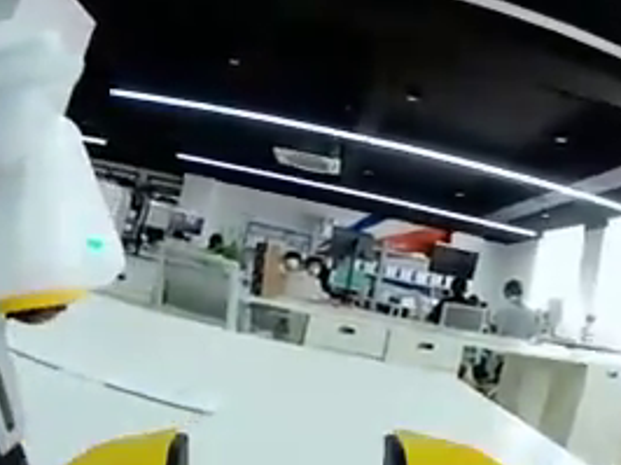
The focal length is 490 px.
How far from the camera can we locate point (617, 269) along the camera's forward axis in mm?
4634

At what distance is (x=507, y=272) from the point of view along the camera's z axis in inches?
191.44

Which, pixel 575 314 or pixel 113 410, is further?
pixel 575 314

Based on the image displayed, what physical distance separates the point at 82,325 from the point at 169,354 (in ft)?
0.502

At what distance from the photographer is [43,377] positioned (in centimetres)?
42.7

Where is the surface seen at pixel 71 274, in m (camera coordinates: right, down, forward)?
(-0.060, 0.011, 0.113)

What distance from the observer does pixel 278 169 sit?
15.724 feet

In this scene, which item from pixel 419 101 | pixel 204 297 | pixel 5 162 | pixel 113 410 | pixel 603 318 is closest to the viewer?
pixel 5 162

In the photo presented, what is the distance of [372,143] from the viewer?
15.710ft

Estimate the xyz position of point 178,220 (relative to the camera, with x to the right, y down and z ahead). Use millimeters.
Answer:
(-1277, -111, 4673)

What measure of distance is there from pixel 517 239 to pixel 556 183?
73.2 cm

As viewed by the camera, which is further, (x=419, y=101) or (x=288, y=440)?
(x=419, y=101)

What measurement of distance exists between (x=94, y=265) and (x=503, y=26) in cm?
327.5

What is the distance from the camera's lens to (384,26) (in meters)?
3.123

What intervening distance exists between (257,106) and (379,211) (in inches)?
61.29

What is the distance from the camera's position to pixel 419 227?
479.2 centimetres

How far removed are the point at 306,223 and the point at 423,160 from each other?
52.76 inches

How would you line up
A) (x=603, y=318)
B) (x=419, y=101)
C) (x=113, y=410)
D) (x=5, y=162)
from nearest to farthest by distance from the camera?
(x=5, y=162), (x=113, y=410), (x=419, y=101), (x=603, y=318)

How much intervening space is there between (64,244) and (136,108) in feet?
16.557

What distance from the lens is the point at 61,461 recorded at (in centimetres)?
27.4

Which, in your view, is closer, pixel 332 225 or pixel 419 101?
pixel 419 101

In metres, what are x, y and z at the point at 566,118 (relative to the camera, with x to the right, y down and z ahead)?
(2.175, -0.954, 3.703)

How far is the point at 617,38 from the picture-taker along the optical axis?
8.642 ft
